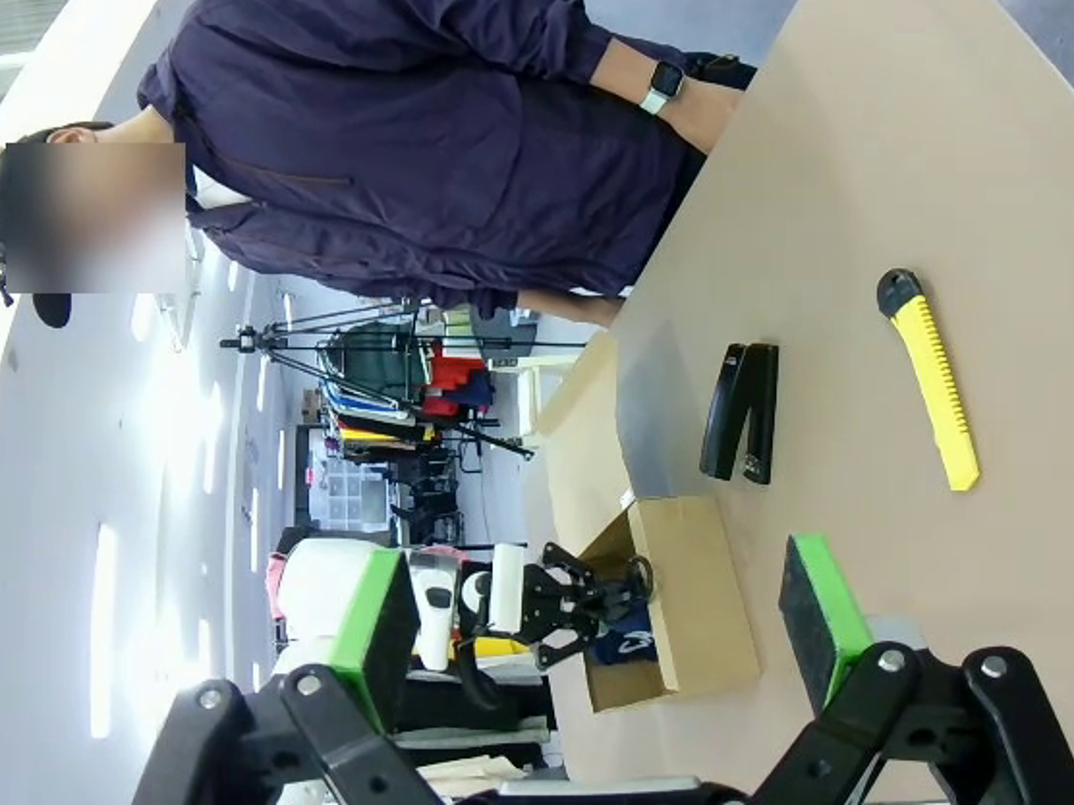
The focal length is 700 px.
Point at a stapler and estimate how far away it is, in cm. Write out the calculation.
Position in the image: (738, 412)
Edge pixels: (709, 409), (775, 414)
Apparent size = √((775 - 709)² + (414 - 409)²) = 66 px
Real size ≈ 5.7 cm
Depth = focal length · real size / apparent size = 700 · 5.7 / 66 = 60.5 cm
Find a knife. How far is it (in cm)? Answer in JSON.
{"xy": [928, 377], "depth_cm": 39.4}
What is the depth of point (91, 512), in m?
2.767
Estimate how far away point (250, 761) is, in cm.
9.3
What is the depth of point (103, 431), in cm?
297.1
